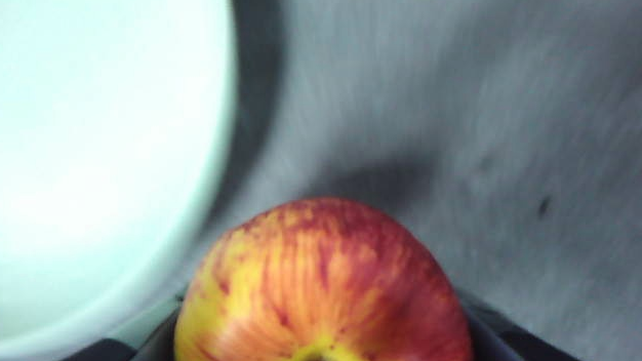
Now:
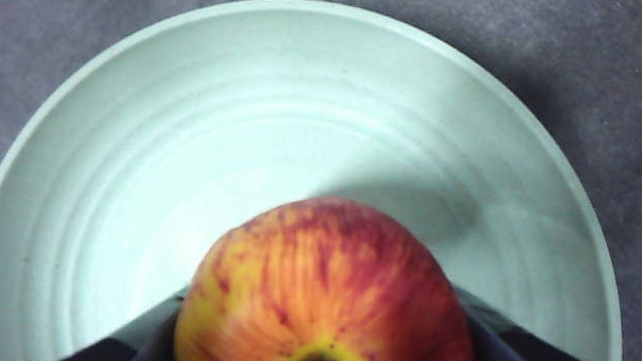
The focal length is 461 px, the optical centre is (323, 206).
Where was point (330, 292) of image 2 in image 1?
moved
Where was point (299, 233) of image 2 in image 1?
moved
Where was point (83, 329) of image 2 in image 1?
out of view
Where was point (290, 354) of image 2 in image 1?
moved
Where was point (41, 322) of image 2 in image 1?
out of view
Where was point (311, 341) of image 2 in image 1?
moved
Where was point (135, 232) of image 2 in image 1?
out of view
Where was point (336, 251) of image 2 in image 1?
moved
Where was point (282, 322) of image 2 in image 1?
moved
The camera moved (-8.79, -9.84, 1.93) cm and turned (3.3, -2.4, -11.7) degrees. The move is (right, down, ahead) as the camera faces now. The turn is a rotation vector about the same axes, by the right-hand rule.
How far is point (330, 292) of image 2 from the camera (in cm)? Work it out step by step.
Same point in image 1: it moved, so can't triangulate
Estimated depth ≈ 8.6 cm
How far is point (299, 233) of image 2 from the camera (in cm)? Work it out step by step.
Same point in image 1: it moved, so can't triangulate
Estimated depth ≈ 9.0 cm
